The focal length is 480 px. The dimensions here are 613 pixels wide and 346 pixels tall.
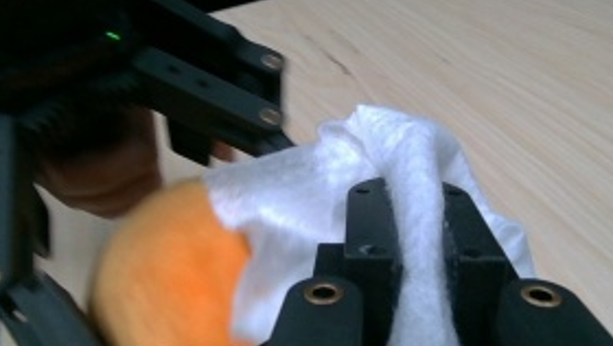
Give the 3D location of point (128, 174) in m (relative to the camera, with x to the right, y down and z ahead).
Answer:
(-0.066, 0.000, 0.185)

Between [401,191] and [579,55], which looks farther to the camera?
[579,55]

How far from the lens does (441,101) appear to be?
35.7 cm

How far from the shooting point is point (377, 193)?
9.5 centimetres

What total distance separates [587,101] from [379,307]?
0.336m

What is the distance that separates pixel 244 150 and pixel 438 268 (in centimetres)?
8.8

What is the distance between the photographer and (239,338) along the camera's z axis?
0.327 feet

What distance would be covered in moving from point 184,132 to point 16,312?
0.078m

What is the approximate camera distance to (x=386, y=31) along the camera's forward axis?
1.502 feet

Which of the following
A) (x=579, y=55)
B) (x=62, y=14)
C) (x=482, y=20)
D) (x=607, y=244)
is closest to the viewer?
(x=62, y=14)

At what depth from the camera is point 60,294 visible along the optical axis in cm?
12.0

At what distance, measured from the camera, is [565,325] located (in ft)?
0.190

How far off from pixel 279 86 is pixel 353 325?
11.5 centimetres

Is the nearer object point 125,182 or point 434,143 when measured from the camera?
point 434,143

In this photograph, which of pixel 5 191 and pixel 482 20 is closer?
pixel 5 191

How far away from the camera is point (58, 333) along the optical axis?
0.109 m

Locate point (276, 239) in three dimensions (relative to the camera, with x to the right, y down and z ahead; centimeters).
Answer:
(-0.7, 1.6, 11.5)

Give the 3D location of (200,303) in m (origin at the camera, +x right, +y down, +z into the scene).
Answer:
(-0.023, 0.028, 0.106)

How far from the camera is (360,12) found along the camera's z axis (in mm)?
499

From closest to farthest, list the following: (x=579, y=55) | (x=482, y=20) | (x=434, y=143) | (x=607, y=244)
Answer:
1. (x=434, y=143)
2. (x=607, y=244)
3. (x=579, y=55)
4. (x=482, y=20)

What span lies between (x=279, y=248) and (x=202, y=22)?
8.5 centimetres

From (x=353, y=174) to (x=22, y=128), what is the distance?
9.5 centimetres

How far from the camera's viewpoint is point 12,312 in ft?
0.394
